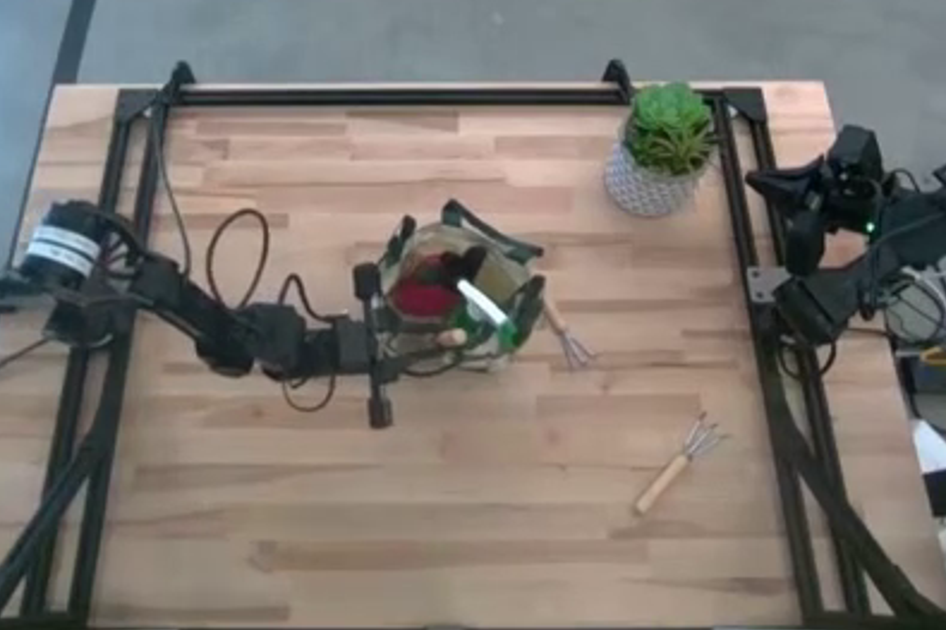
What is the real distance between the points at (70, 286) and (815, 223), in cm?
70.6
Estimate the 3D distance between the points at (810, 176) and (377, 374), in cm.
51.4
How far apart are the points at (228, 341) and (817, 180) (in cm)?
65.9
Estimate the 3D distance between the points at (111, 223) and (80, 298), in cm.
7.9
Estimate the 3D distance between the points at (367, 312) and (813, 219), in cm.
47.9
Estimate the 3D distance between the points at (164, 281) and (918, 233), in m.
0.69
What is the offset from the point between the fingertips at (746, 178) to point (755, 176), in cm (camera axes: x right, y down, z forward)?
0.6, -0.2, -1.2
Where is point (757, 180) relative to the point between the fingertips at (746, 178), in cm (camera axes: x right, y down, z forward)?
0.5, 0.3, -1.9
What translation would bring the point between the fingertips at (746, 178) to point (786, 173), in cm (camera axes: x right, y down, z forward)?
3.3, -0.4, -2.7
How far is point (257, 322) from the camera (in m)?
0.80
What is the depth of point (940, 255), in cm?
66.0
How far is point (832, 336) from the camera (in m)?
0.90
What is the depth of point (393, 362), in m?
0.85
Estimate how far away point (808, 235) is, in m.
0.74
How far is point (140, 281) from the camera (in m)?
0.72
